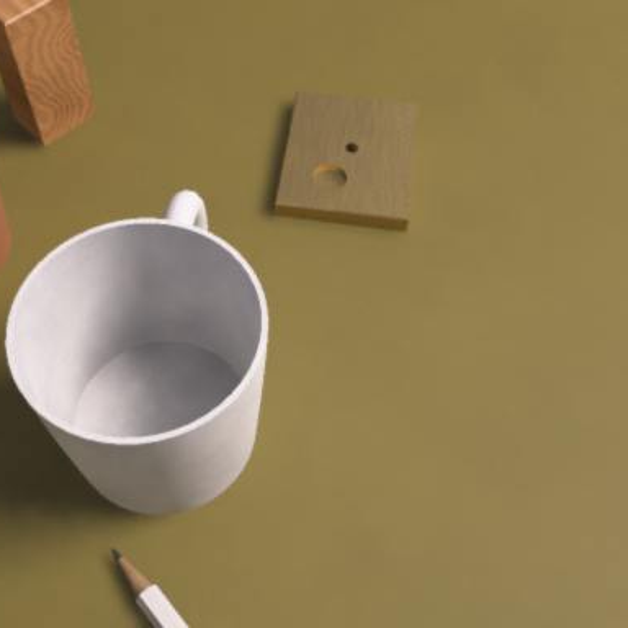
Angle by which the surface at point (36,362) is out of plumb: 3°
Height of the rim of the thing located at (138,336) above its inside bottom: 0.066 m
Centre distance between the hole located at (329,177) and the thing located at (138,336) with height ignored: 0.124 m
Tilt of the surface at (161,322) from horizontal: 86°
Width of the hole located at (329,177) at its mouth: 0.014 m
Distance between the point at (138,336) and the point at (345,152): 0.122 m
